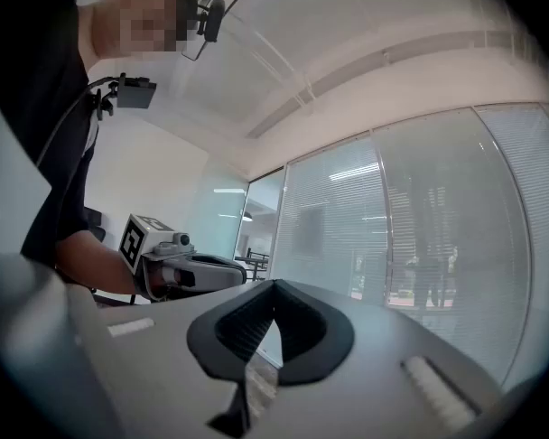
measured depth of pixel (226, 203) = 1.895 m
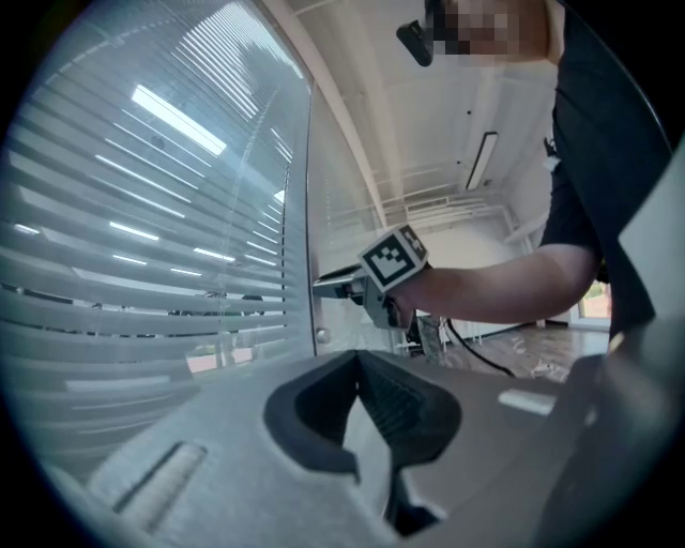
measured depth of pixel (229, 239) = 0.186 m
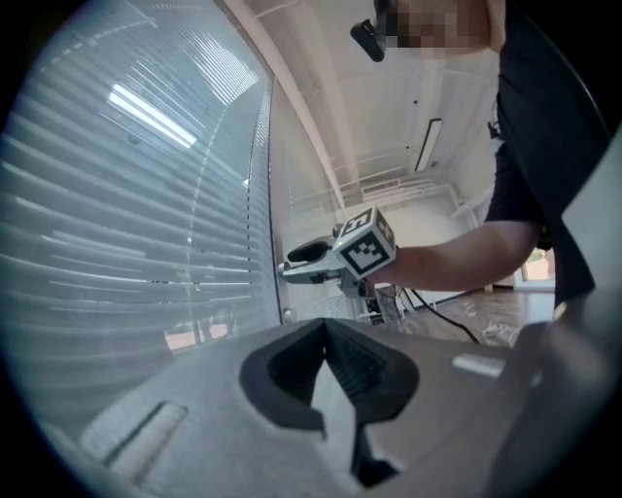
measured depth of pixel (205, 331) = 0.151 m
